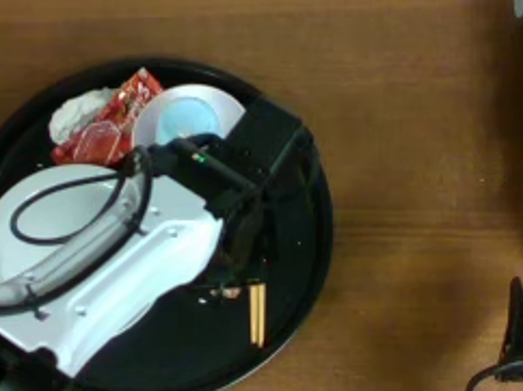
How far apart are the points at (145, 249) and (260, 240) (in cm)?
26.1
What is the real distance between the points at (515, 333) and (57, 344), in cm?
38.0
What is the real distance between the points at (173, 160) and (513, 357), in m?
0.288
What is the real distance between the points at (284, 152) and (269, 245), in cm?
11.4
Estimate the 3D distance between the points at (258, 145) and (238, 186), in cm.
7.7
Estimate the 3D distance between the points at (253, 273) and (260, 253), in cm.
1.7
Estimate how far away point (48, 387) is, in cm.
45.7
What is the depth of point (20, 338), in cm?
47.9
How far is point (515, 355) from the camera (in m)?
0.710
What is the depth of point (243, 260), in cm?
80.8
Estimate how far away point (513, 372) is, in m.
0.726
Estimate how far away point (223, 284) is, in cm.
81.0
